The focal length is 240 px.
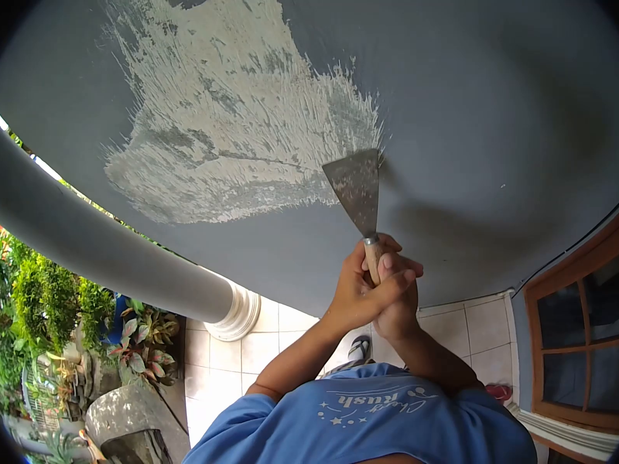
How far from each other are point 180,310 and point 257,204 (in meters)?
1.423

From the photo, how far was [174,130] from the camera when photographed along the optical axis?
0.188 meters

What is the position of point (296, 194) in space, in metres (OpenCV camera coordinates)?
(-0.016, -0.047, 0.293)

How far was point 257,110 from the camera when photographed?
0.593 feet

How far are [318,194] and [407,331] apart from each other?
202 millimetres

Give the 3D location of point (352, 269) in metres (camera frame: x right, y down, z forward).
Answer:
(0.050, 0.044, 0.270)

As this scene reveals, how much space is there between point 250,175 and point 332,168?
98 millimetres

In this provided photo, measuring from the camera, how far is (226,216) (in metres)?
0.336

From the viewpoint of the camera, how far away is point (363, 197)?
23.9 centimetres

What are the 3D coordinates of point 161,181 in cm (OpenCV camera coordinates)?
(-18.6, -6.5, 25.3)

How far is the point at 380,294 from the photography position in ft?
0.767

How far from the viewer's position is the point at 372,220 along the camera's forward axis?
250 mm

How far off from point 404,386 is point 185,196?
39.6cm

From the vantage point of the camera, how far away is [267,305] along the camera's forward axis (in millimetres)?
1548

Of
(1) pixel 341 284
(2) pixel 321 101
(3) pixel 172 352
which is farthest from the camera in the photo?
(3) pixel 172 352

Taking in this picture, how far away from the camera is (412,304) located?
0.246 meters

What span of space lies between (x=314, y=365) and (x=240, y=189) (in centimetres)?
26.7

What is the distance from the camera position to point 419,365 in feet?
0.904

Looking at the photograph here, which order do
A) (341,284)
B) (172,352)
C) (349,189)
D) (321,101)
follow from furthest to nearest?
1. (172,352)
2. (341,284)
3. (349,189)
4. (321,101)

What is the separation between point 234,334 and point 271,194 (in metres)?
1.490

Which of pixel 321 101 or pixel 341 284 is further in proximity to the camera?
pixel 341 284

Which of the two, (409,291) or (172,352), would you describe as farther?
(172,352)
